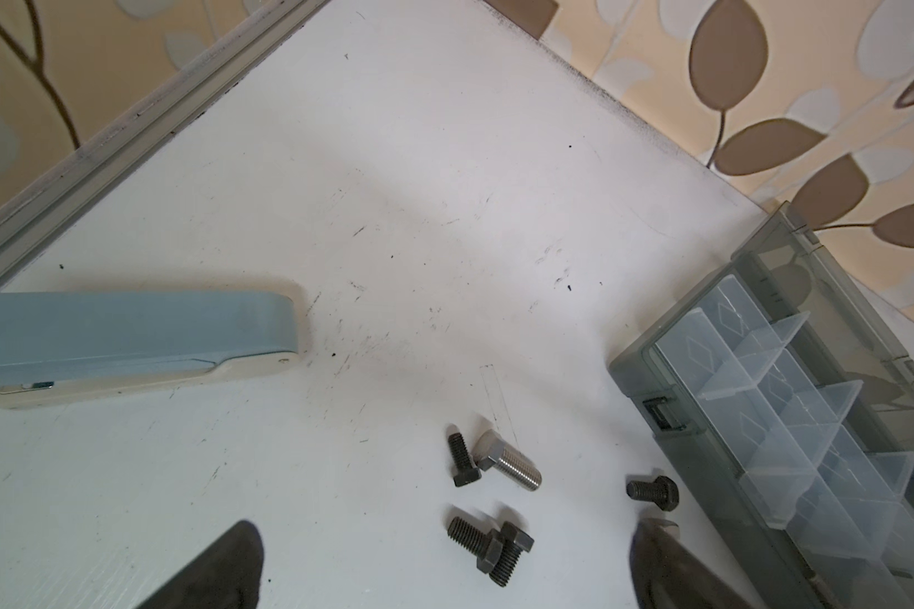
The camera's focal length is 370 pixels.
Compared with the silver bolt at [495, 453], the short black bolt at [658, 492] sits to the right in the photo.
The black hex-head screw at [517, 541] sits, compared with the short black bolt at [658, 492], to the left in the photo.
